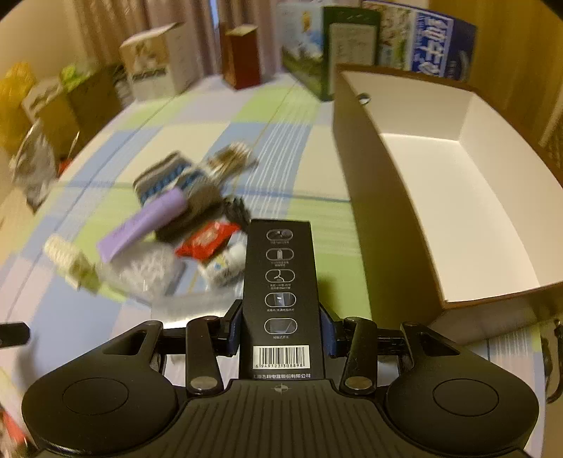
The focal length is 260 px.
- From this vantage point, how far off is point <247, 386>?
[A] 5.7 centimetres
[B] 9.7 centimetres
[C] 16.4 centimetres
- A
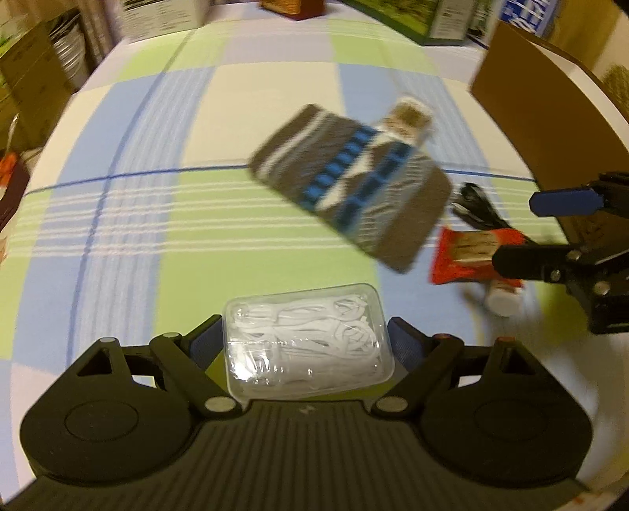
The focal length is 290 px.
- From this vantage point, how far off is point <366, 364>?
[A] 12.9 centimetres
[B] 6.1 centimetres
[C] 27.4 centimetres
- A
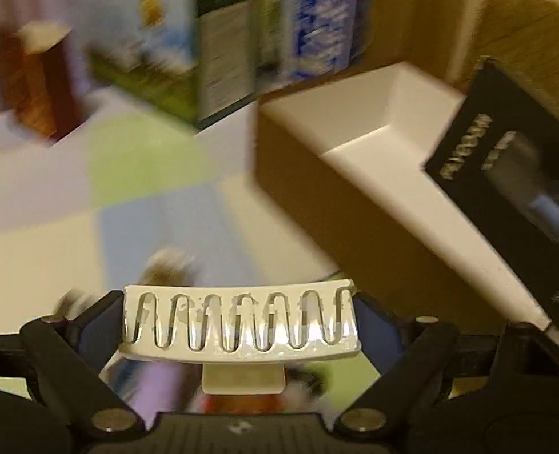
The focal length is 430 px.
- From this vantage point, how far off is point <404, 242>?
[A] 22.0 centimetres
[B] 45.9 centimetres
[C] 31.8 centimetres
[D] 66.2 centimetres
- C
